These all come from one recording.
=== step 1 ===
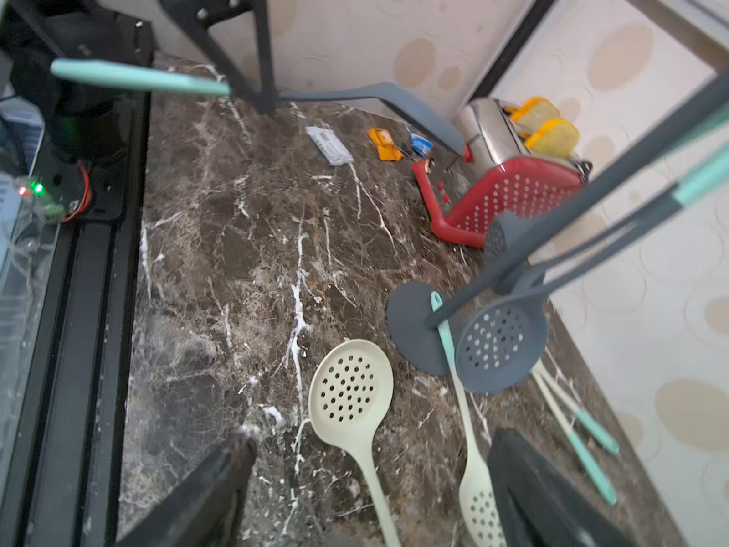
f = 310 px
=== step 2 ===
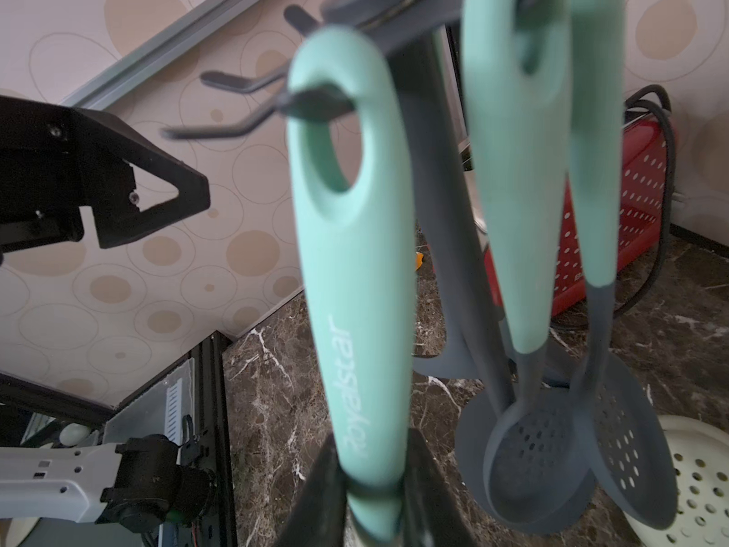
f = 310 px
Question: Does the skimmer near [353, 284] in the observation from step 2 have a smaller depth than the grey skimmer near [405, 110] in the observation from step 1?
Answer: yes

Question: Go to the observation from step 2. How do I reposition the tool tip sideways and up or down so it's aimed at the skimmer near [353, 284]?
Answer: left by 0.4 cm; up by 6.2 cm

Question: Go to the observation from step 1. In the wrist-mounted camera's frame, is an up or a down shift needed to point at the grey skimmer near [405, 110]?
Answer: up

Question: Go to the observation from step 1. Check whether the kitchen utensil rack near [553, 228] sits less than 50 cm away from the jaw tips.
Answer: yes

